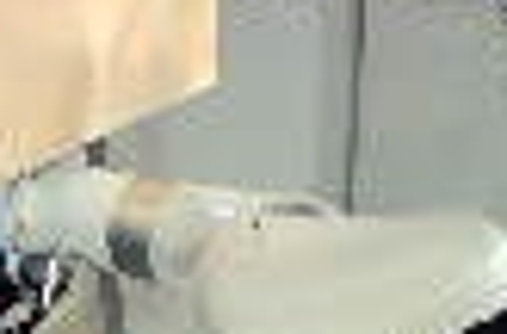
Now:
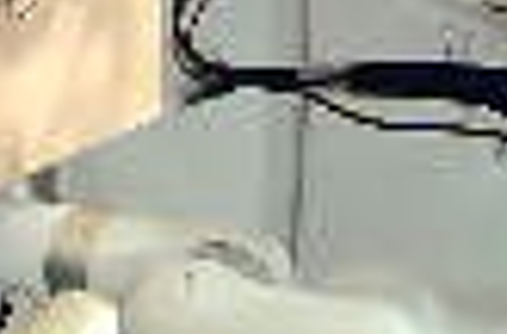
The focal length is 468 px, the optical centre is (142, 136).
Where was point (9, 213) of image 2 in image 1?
[69, 183]
